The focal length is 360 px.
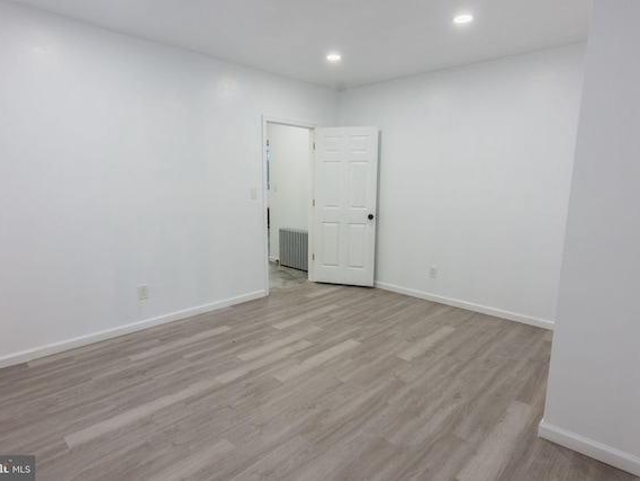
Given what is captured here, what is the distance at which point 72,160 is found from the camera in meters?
2.92

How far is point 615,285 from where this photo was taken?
1.81 meters

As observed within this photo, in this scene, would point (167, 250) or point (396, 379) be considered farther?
point (167, 250)

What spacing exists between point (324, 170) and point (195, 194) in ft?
6.22

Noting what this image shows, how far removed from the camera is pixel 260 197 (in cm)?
433

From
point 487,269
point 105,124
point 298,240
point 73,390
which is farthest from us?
point 298,240

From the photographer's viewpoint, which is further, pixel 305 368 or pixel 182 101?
pixel 182 101

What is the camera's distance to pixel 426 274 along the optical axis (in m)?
4.49

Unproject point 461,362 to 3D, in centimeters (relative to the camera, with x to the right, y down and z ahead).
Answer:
(116, 100, 293)

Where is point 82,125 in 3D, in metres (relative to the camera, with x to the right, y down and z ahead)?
(-1.97, -0.95, 2.95)

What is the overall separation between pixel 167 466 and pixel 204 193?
2.63m

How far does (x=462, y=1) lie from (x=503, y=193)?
2.00 meters

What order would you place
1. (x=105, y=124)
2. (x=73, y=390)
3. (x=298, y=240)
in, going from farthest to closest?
(x=298, y=240) → (x=105, y=124) → (x=73, y=390)

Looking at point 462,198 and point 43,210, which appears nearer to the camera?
point 43,210

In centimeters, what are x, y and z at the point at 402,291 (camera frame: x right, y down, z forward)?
(109, 67, 474)

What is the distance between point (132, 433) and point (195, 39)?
3150mm

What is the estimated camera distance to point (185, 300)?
3.77 meters

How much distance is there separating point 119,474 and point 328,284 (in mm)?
3607

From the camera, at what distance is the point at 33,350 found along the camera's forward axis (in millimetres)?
2854

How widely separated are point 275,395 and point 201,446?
0.59m

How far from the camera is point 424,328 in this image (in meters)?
3.60

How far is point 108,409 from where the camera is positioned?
7.45ft

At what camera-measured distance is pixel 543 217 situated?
11.7 feet
